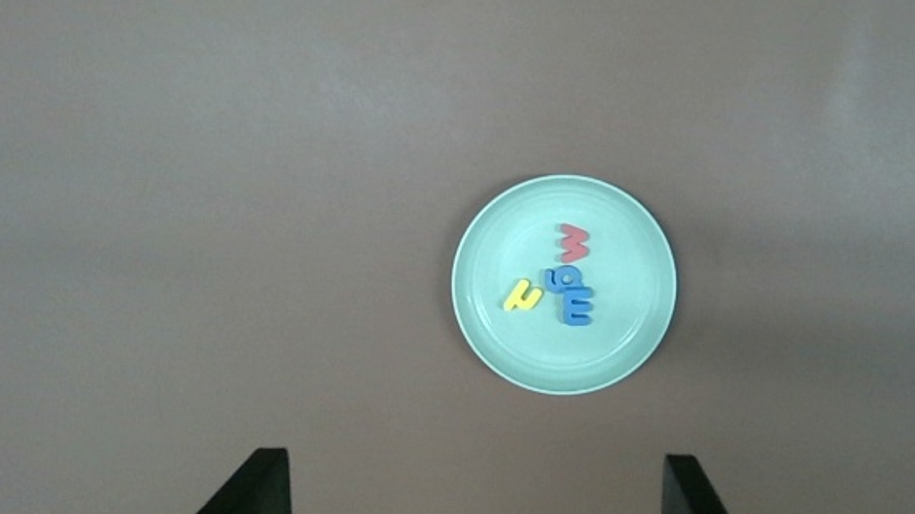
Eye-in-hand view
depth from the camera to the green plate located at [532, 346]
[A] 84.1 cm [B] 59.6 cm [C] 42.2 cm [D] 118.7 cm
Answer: [B]
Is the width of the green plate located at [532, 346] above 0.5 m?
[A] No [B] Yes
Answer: [A]
